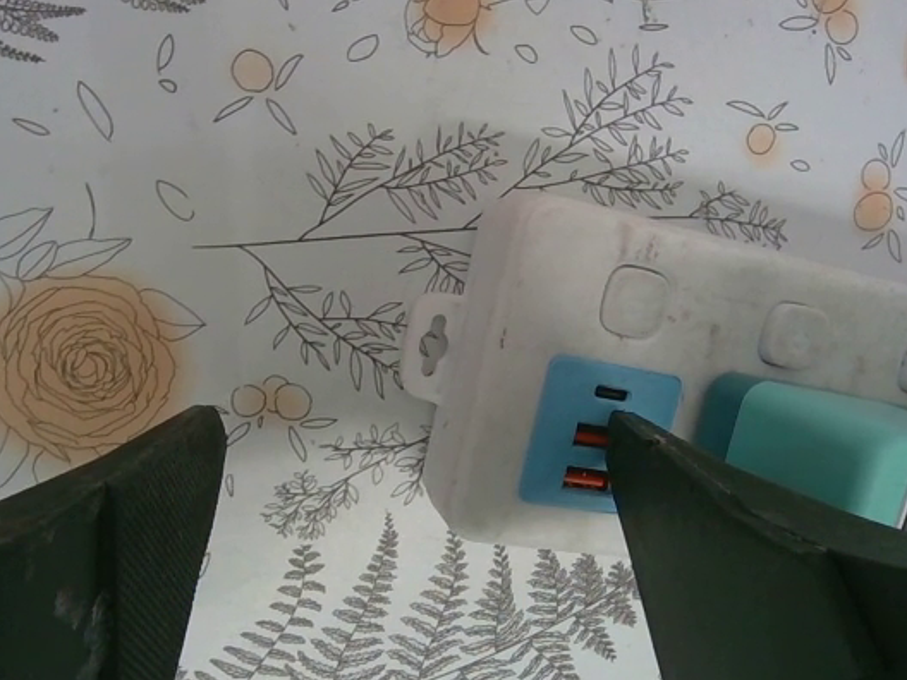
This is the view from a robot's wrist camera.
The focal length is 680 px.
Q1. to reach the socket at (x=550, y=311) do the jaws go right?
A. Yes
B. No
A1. A

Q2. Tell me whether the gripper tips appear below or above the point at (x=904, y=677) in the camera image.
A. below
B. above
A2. B

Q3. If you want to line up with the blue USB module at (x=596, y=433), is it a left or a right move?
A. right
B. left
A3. A

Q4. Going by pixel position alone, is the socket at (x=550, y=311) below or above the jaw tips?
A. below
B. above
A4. B

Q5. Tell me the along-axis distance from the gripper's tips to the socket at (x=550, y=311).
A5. 0.6 in

